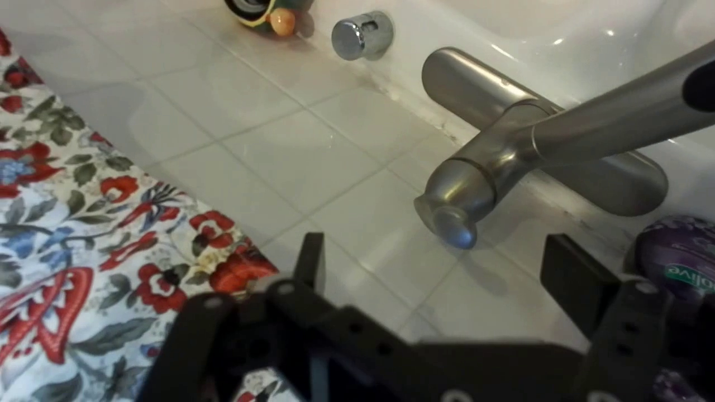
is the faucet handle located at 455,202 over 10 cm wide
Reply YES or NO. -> NO
